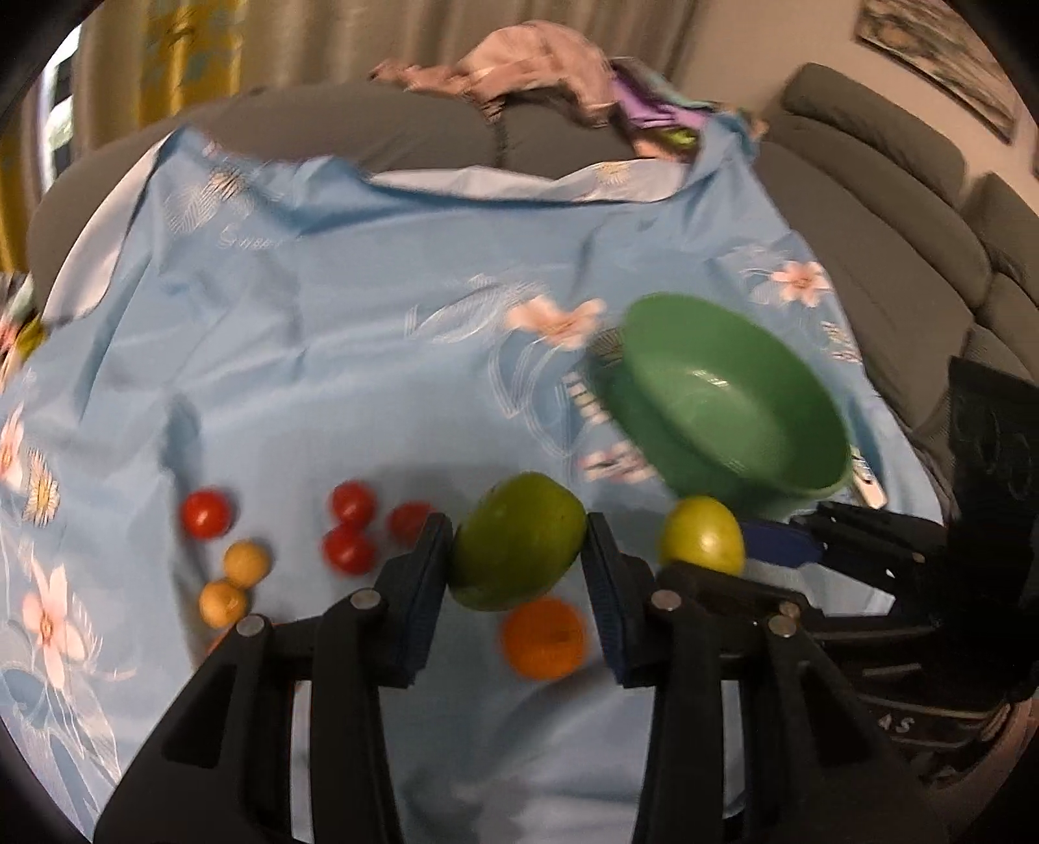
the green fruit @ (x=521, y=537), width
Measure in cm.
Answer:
3.0 centimeters
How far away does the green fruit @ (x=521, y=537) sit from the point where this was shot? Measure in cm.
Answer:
10.0 centimeters
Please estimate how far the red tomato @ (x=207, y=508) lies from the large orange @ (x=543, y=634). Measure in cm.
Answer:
19.1 centimeters
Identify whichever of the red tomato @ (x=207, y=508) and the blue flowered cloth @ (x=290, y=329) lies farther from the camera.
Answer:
The blue flowered cloth
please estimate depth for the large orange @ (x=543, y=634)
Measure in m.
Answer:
0.160 meters
